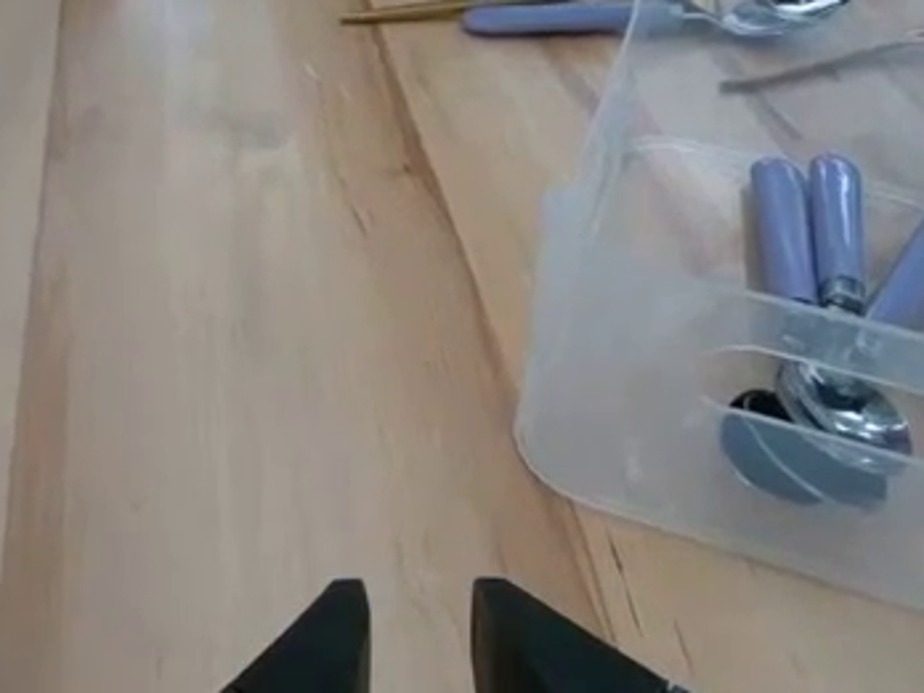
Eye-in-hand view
tool-frame planar end effector move to the lavender-handled spoons at (824, 272):
right by 5.3 in, then up by 0.7 in
